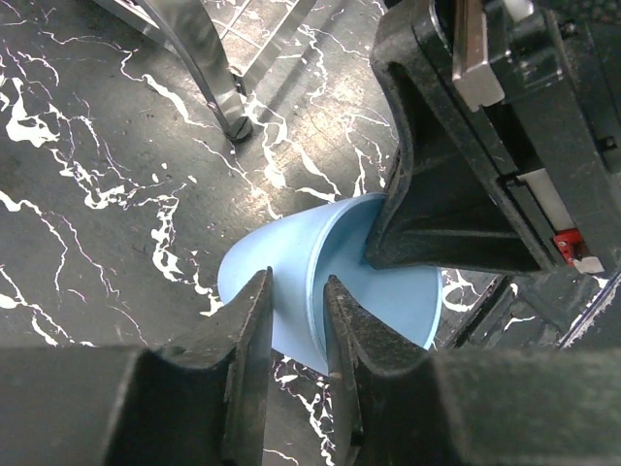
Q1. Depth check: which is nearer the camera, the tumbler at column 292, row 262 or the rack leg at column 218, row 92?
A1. Between the tumbler at column 292, row 262 and the rack leg at column 218, row 92, the one more in the foreground is the tumbler.

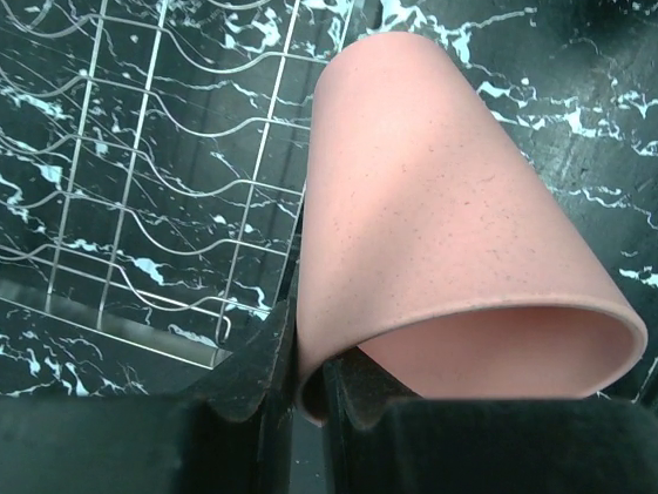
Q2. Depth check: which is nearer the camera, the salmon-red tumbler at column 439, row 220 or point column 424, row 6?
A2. Between the salmon-red tumbler at column 439, row 220 and point column 424, row 6, the one more in the foreground is the salmon-red tumbler at column 439, row 220.

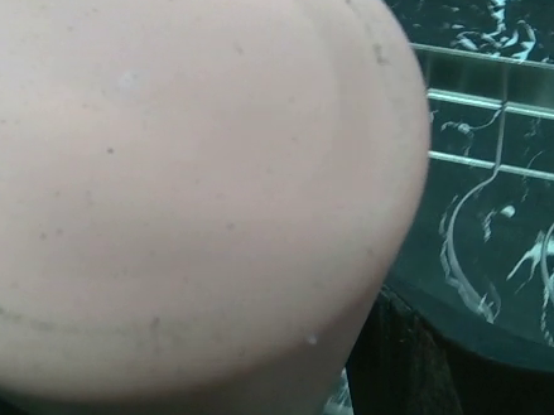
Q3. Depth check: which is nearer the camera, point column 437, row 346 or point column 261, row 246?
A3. Between point column 437, row 346 and point column 261, row 246, the one more in the foreground is point column 261, row 246.

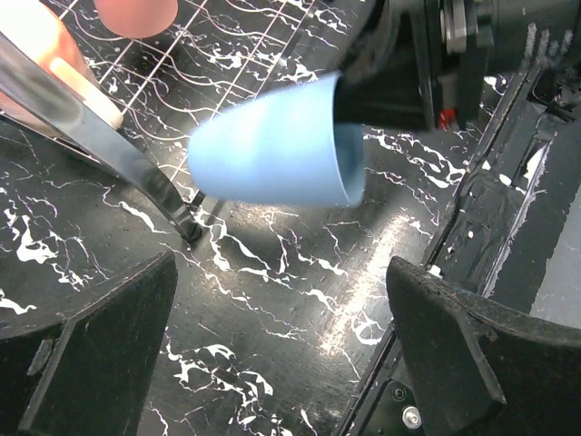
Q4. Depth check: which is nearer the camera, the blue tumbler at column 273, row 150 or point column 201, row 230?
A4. Between the blue tumbler at column 273, row 150 and point column 201, row 230, the one more in the foreground is the blue tumbler at column 273, row 150.

